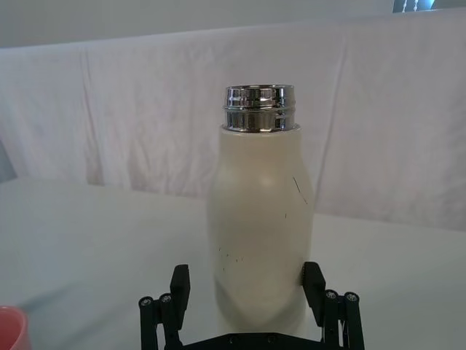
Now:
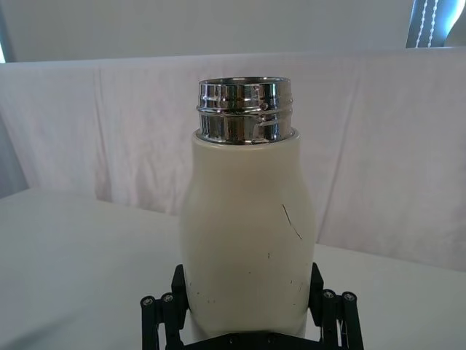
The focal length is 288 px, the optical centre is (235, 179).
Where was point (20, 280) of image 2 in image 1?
[14, 258]
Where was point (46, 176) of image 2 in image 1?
[36, 166]
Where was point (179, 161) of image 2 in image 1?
[171, 141]
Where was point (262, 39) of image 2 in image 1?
[249, 18]
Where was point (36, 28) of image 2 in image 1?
[16, 17]
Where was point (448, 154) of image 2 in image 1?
[436, 116]
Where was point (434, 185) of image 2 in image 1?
[423, 148]
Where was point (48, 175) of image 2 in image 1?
[37, 165]
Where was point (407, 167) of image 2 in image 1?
[397, 131]
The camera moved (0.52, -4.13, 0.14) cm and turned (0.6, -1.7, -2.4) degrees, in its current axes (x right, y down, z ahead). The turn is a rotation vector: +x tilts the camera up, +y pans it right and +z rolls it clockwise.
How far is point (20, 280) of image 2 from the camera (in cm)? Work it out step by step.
In image 1: (14, 258)
Lens distortion: small
With the camera's turn undone = (14, 258) rotated by (-0.6, 1.7, 2.4) degrees = (24, 250)
Disparity in y = 250 − 280 = -30 px
Pixels from centre = 250 − 179 = 71 px
Depth = (focal length × move down − pixels from centre × move ahead) / disparity = (288 × (-4.13) − 71 × 0.14) / (-30) = (-1189.44 − 9.94) / (-30) = -1199.38 / (-30) = 40.0 cm
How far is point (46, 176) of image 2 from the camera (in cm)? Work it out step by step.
In image 1: (36, 166)
Lens distortion: small
With the camera's turn undone = (36, 166) rotated by (-0.6, 1.7, 2.4) degrees = (49, 161)
Disparity in y = 161 − 176 = -15 px
Pixels from centre = 161 − 179 = -18 px
Depth = (focal length × move down − pixels from centre × move ahead) / disparity = (288 × (-4.13) − (-18) × 0.14) / (-15) = (-1189.44 − (-2.52)) / (-15) = -1186.92 / (-15) = 79.1 cm
